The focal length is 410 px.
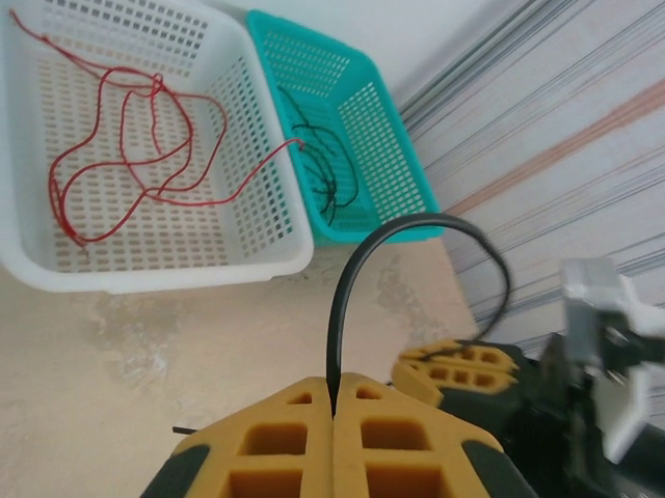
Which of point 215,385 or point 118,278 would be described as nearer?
point 118,278

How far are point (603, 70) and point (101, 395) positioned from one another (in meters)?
0.827

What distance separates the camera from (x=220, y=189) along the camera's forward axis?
50.5 centimetres

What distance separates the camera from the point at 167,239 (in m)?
0.438

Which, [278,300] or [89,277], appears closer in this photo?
[89,277]

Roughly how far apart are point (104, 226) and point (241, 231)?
14.6 cm

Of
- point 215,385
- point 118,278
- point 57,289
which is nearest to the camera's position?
point 57,289

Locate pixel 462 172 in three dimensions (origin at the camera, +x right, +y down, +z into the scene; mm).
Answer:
(279, -153, 838)

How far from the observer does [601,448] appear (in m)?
0.178

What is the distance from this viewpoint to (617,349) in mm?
166

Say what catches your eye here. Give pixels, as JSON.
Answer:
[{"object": "black cable", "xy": [416, 219]}]

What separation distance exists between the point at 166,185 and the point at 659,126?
2.324 ft

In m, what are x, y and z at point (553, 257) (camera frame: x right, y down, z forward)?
(0.402, 0.020, 0.718)

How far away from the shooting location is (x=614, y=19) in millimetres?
639

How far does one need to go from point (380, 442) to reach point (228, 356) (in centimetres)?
38.7

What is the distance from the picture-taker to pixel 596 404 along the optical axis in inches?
7.60

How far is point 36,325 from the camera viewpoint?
0.339m

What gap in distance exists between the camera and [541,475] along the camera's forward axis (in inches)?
7.50
